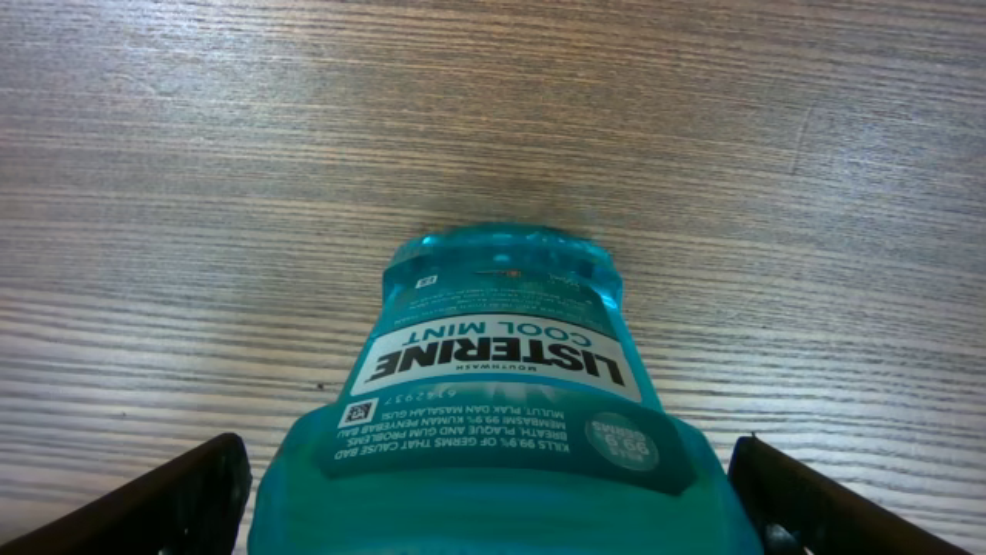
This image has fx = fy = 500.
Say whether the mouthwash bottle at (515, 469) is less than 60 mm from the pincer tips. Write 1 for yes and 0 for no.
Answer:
1
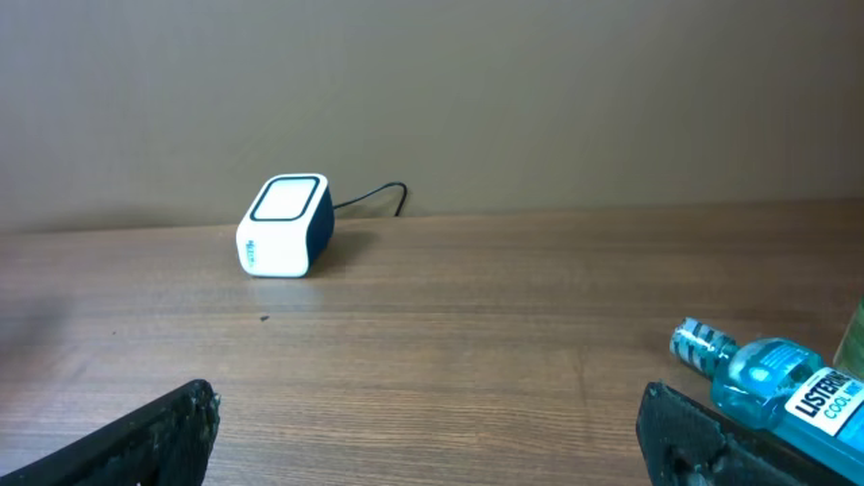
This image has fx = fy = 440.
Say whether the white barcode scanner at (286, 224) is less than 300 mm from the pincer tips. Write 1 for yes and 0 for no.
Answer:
0
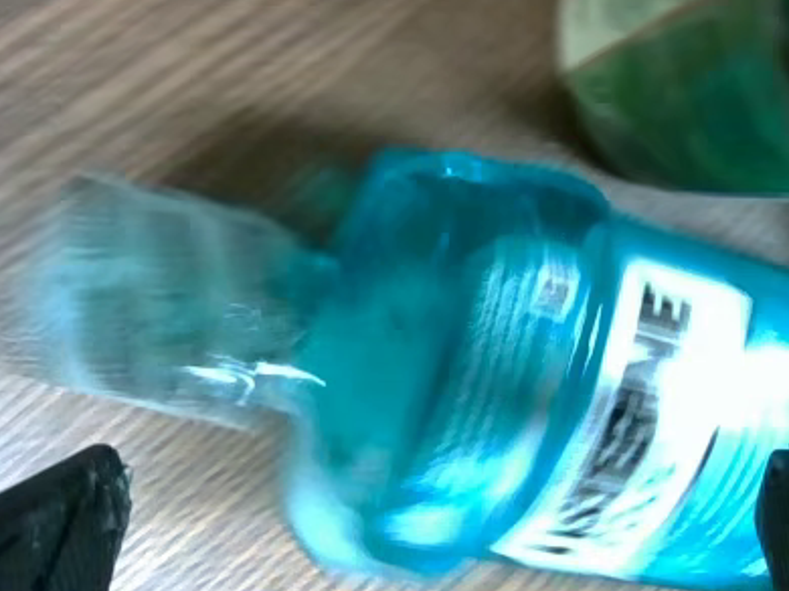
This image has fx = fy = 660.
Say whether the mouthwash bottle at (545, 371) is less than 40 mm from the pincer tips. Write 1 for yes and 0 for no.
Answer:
1
